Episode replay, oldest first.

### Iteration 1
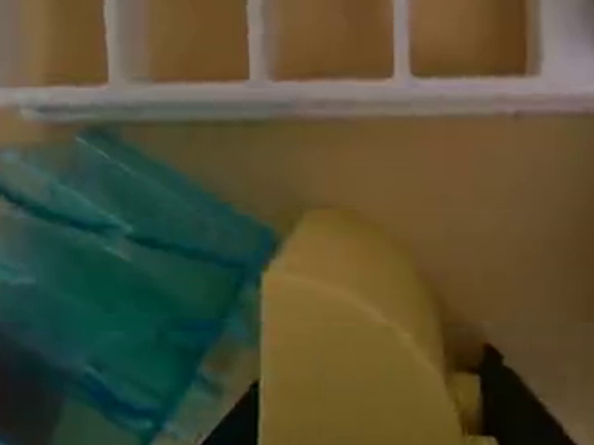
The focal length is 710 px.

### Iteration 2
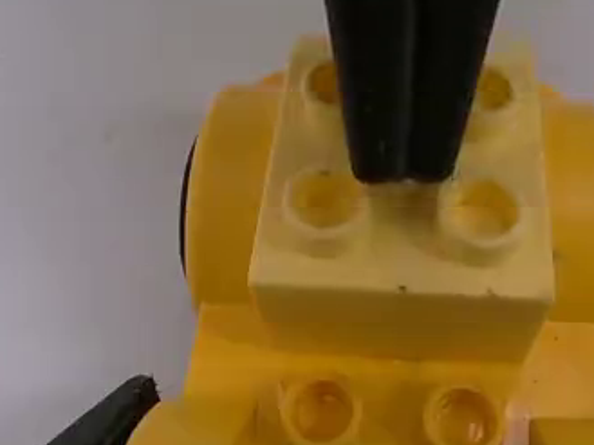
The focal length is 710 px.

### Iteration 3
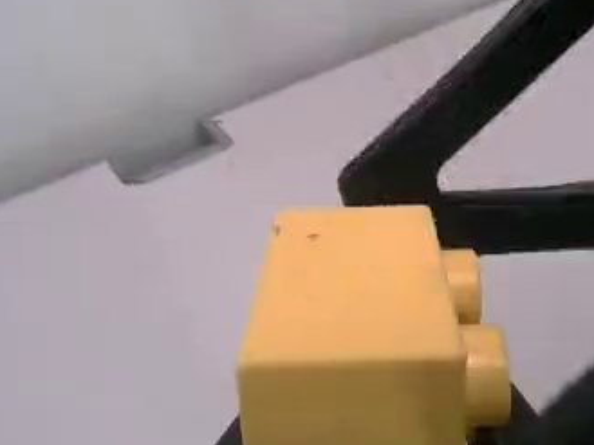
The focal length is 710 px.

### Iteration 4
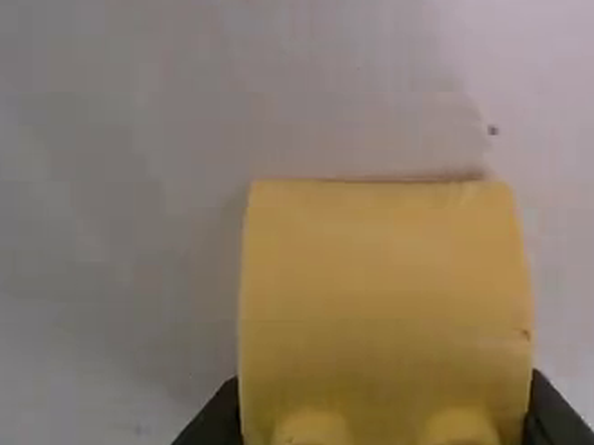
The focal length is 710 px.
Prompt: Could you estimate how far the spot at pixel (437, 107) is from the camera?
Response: ~8.6 cm

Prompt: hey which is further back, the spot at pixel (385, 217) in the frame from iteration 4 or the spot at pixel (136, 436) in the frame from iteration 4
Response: the spot at pixel (136, 436) in the frame from iteration 4

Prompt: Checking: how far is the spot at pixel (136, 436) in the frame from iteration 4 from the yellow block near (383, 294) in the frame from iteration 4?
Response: ~4.9 cm

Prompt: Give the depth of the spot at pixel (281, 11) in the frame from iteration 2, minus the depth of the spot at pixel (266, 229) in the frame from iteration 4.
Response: 6.7 cm

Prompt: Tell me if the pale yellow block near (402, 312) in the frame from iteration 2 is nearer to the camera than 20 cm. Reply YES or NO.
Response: YES

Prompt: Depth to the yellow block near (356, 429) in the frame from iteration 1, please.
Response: ~7.1 cm

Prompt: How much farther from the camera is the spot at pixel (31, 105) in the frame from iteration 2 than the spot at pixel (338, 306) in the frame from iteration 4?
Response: 6.6 cm

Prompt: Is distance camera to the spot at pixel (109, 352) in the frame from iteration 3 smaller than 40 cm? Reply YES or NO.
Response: YES

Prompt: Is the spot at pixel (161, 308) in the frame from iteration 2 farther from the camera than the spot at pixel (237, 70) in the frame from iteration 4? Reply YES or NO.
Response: YES

